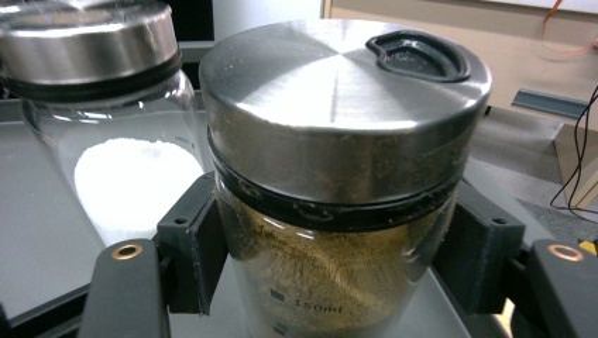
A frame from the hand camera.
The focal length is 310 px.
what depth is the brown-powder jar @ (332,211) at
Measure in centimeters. 5.4
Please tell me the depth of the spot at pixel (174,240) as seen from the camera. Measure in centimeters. 6.9
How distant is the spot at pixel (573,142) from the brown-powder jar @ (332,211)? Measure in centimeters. 188.8
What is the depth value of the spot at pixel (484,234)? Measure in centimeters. 7.0
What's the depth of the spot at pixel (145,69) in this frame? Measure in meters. 0.116
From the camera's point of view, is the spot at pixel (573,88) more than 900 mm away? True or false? True
